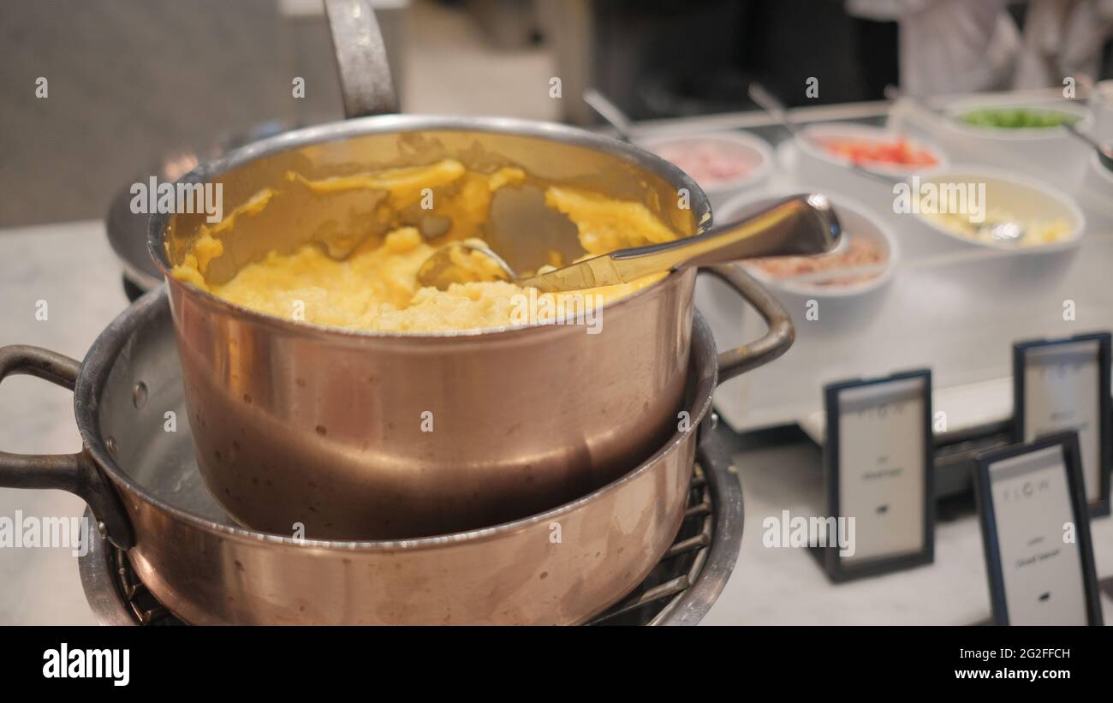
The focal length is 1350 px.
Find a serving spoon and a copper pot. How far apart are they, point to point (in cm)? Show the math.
Serving spoon: at (681, 253), depth ≈ 56.9 cm
Copper pot: at (407, 389), depth ≈ 54.6 cm
Gap in the image plane ≈ 12.6 cm
Depth gap = 56.9 - 54.6 = 2.3 cm
Straight-line distance = sqrt(gap in the image plane^2 + depth gap^2) = sqrt(12.6^2 + 2.3^2) = 12.8 cm
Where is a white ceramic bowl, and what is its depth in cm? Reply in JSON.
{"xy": [850, 227], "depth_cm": 103.6}
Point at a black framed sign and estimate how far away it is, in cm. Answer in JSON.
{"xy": [878, 476], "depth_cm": 89.2}
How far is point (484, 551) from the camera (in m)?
0.551
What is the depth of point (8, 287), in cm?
105.8
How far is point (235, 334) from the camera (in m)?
0.554
